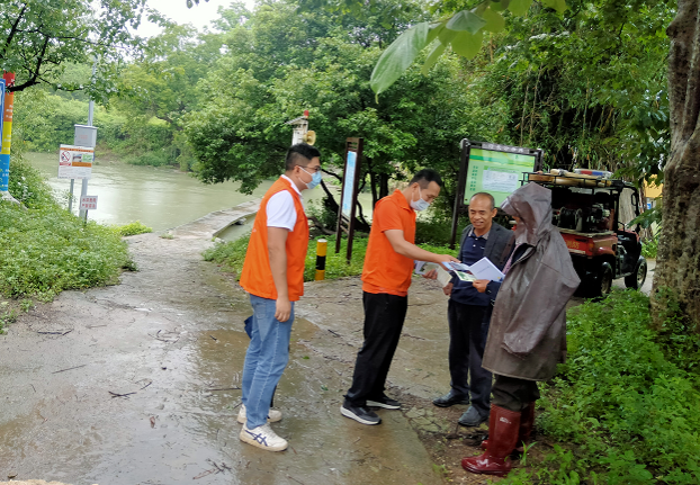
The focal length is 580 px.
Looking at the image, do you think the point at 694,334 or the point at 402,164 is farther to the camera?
the point at 402,164

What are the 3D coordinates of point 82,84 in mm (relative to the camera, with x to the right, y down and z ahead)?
(-6173, -3639, 13406)

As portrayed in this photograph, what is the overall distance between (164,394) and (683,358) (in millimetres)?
4615

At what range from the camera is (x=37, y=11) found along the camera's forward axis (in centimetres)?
1180

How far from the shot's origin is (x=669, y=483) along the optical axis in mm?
3654

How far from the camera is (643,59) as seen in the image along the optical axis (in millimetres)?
11758

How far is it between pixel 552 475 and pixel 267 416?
1.81 m

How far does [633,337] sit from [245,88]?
12274 mm

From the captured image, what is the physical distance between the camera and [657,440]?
12.6ft

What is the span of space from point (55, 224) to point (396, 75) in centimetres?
1069

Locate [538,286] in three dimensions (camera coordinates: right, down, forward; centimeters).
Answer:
(112, 26, 345)

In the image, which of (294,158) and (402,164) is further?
(402,164)

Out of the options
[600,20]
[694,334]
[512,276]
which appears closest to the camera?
[512,276]

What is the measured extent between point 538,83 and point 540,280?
1409cm

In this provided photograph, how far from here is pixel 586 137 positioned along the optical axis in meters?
15.9

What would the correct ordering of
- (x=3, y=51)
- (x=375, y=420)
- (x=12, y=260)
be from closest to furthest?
(x=375, y=420) → (x=12, y=260) → (x=3, y=51)

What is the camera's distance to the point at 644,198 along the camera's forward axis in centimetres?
1273

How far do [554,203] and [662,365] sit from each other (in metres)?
6.00

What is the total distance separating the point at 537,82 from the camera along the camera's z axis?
52.1ft

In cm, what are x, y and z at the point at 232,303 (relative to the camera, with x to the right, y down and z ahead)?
(-171, 89, 846)

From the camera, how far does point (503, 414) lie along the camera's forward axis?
11.9ft

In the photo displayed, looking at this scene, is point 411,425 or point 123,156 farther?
point 123,156

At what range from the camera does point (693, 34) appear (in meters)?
6.15
